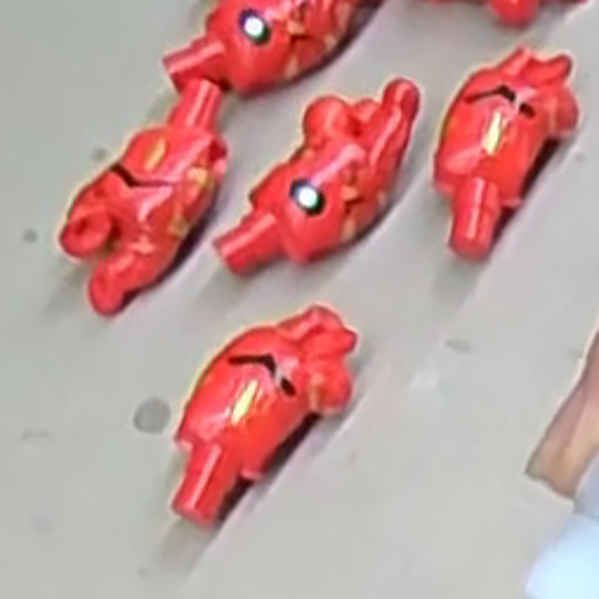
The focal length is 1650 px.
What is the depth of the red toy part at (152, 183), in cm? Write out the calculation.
Opposite edges: (60, 251), (221, 90)
Real size ≈ 3.9 cm
Apparent size = √((221 − 60)² + (251 − 90)²) = 228 px
Distance from the camera = focal length × real size / apparent size = 1650 × 3.9 / 228 = 28.2 cm
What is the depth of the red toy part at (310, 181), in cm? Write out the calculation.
Opposite edges: (396, 79), (269, 265)
Real size ≈ 3.8 cm
Apparent size = √((396 − 269)² + (265 − 79)²) = 225 px
Distance from the camera = focal length × real size / apparent size = 1650 × 3.8 / 225 = 27.9 cm
